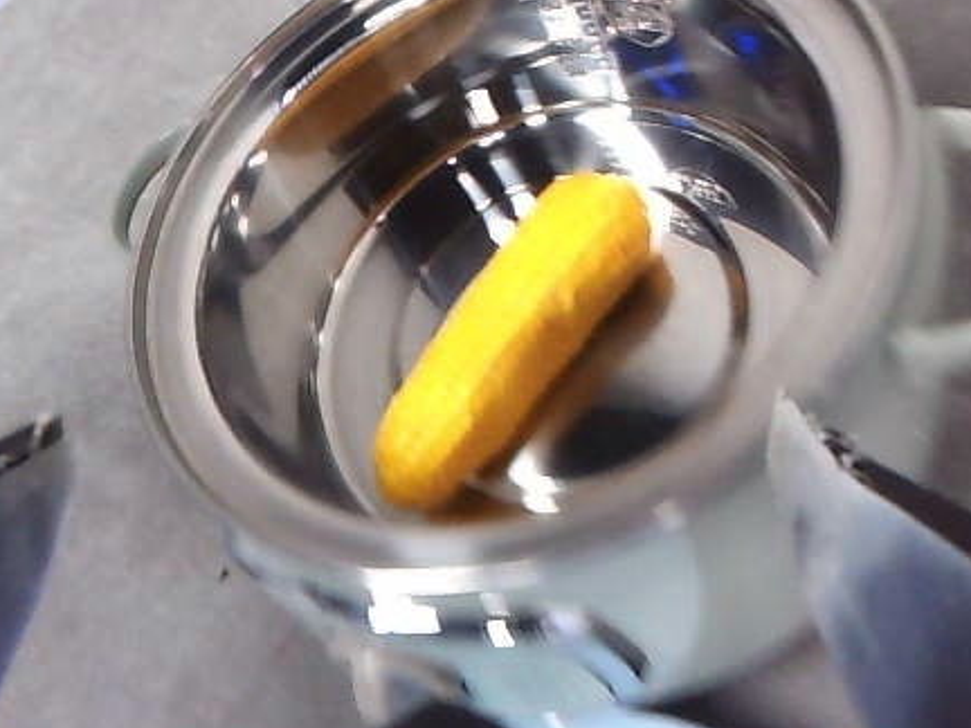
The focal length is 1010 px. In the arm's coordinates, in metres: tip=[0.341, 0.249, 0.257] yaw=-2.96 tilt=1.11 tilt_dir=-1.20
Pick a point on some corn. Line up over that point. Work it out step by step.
Corn: pixel (518, 335)
Going straight down, the gripper lands: below the picture
Offset right in the picture: about -0.023 m
Offset up in the picture: about 0.121 m
Picture right, in the arm's axes = (cos(yaw), sin(yaw)) = (cos(-2.96), sin(-2.96)) = (-0.984, -0.181)
Picture up, in the arm's axes = (-sin(yaw), cos(yaw)) = (0.181, -0.984)
Move = offset right * picture right + offset up * picture up = -0.023 * (-0.984, -0.181) + 0.121 * (0.181, -0.984) = (0.045, -0.115) m
Goal = tip + move = (0.341, 0.249) + (0.045, -0.115) = (0.386, 0.134) m
Length of the move = sqrt(0.045^2 + (-0.115)^2) = 0.123 m
Lined up already (within 0.02 m)? 0.123 >= 0.02, so no
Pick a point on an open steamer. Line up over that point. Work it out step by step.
Open steamer: pixel (446, 216)
Going straight down, the gripper lands: below the picture
Offset right in the picture: about -0.056 m
Offset up in the picture: about 0.208 m
Picture right, in the arm's axes = (cos(yaw), sin(yaw)) = (cos(-2.96), sin(-2.96)) = (-0.984, -0.181)
Picture up, in the arm's axes = (-sin(yaw), cos(yaw)) = (0.181, -0.984)
Move = offset right * picture right + offset up * picture up = -0.056 * (-0.984, -0.181) + 0.208 * (0.181, -0.984) = (0.093, -0.195) m
Goal = tip + move = (0.341, 0.249) + (0.093, -0.195) = (0.434, 0.054) m
Length of the move = sqrt(0.093^2 + (-0.195)^2) = 0.216 m
Lined up already (within 0.02 m)? 0.216 >= 0.02, so no
